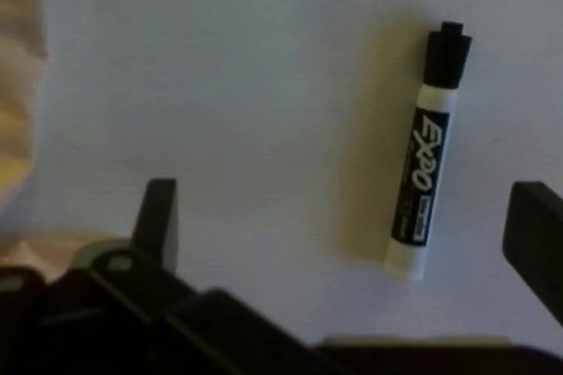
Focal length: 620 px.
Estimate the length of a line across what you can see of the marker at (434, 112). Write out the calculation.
Real span ≈ 12.6 cm
Edge pixels: (401, 277), (453, 23)
Span in pixels = √((453 − 401)² + (277 − 23)²) = 259 px
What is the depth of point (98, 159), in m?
0.282
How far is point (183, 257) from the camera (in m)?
0.301
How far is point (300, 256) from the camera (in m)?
0.307
